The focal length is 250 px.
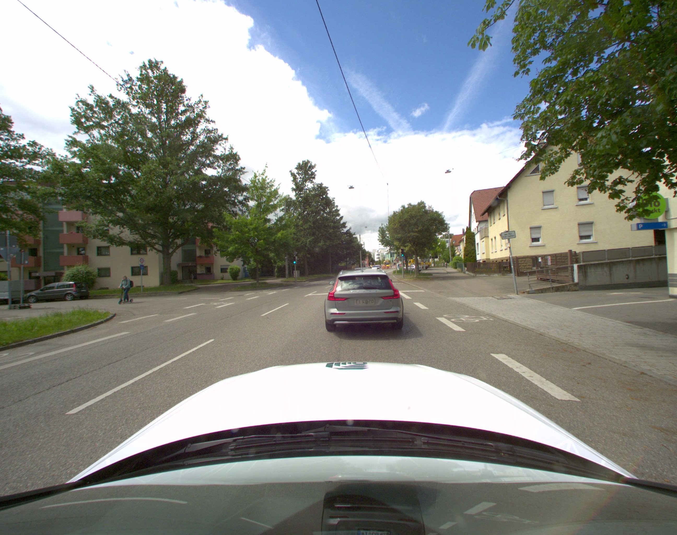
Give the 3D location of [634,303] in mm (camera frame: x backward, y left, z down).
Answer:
(-8286, -9537, 1203)

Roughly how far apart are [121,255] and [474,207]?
5332cm

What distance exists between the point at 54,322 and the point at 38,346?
259 centimetres

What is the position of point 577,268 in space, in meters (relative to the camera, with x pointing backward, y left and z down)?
(-12.18, -11.28, 0.11)

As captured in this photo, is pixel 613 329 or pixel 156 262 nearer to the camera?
pixel 613 329

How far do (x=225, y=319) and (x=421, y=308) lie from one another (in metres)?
6.78

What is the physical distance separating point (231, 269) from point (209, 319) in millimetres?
31594

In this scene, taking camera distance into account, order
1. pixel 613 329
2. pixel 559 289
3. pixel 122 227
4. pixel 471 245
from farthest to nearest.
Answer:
pixel 471 245
pixel 122 227
pixel 559 289
pixel 613 329

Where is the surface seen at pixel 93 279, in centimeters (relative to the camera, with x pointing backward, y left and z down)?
(-3011, 2966, 153)

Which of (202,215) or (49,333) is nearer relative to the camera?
(49,333)

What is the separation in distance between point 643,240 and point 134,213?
1767 inches

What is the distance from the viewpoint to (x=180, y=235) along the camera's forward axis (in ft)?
95.6

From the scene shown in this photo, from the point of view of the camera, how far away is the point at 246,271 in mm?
43610

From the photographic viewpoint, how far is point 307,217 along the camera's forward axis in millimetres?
37104

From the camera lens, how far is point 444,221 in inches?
902

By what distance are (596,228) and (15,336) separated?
3212 centimetres

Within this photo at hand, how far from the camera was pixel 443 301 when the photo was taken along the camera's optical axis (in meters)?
10.8

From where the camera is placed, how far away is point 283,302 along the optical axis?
1278cm

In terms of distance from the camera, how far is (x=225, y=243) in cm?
2292

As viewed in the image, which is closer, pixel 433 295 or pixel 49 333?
pixel 49 333

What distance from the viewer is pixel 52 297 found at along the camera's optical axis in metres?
19.8

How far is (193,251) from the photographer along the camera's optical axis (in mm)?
39963

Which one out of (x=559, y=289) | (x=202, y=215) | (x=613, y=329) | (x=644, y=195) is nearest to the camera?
(x=644, y=195)
